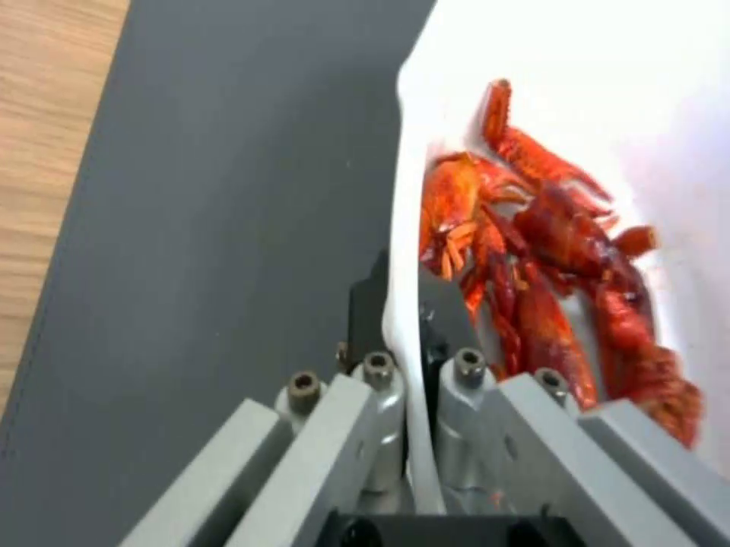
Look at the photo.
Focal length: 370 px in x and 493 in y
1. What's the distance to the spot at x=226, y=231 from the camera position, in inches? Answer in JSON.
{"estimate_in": 6.6}
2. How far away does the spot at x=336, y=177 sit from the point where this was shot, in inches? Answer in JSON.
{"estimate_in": 7.6}
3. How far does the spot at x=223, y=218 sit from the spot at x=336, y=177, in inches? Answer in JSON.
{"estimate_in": 2.3}
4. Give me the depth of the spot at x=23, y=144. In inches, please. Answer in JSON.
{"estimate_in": 6.3}
